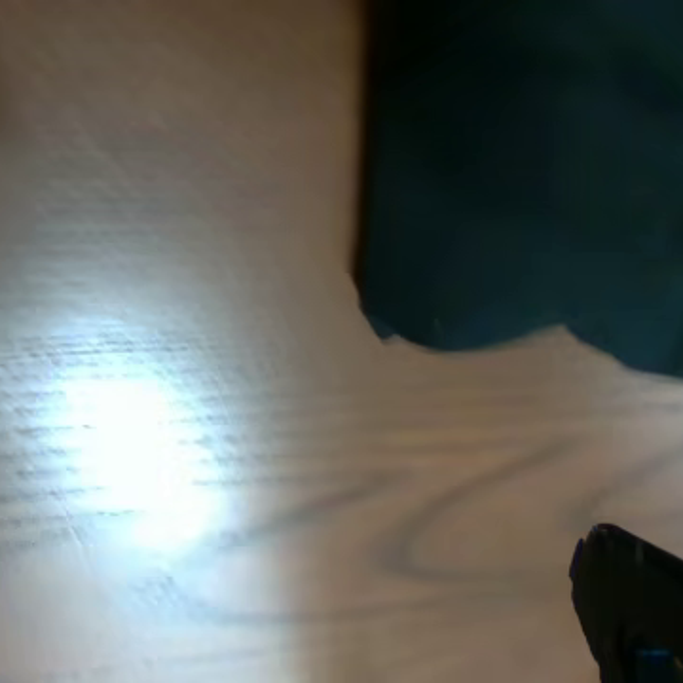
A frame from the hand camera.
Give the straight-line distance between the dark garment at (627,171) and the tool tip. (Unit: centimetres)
About 18.0 centimetres
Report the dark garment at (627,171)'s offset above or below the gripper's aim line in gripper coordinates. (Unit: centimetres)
Up 3.4 centimetres
